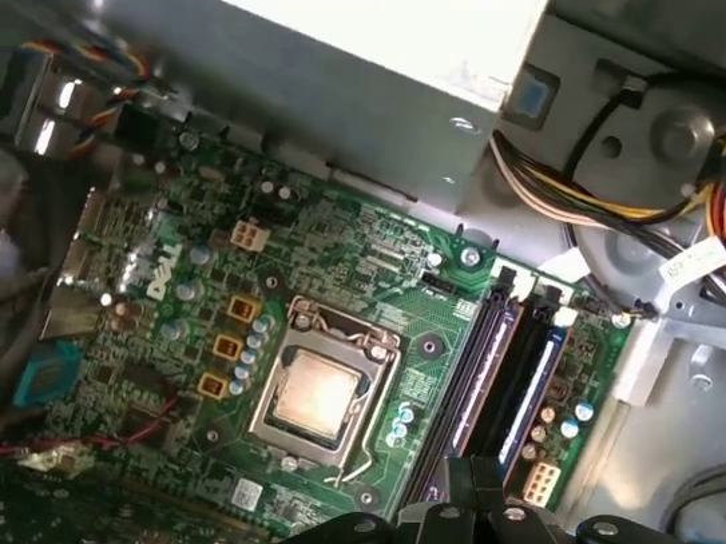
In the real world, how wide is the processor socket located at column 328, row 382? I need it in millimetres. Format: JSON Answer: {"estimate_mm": 50}
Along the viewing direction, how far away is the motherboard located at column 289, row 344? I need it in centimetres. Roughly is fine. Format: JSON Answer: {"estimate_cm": 23}
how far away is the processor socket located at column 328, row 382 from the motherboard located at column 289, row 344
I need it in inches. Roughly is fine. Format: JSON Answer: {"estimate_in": 1}
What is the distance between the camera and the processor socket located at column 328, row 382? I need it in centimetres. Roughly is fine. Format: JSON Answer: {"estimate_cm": 23}
